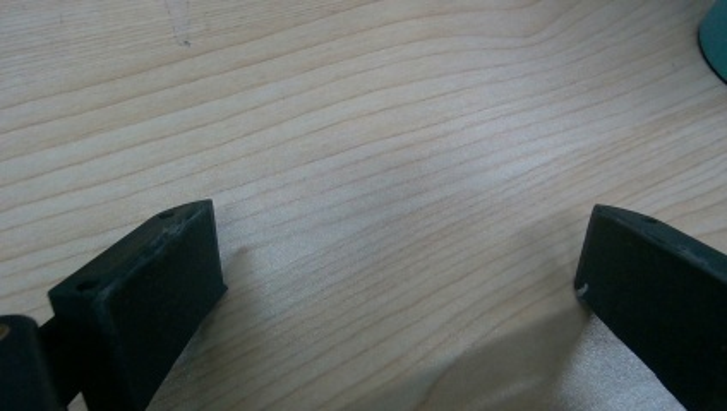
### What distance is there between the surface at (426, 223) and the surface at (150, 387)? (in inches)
The distance is about 3 inches.

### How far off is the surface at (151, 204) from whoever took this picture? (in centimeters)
Looks like 11 centimeters.

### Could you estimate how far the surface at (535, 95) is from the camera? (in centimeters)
13 centimeters, roughly.

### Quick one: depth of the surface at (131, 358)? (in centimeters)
About 6 centimeters.

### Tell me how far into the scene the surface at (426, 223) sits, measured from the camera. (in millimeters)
Approximately 108 millimeters.

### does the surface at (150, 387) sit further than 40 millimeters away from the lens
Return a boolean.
true

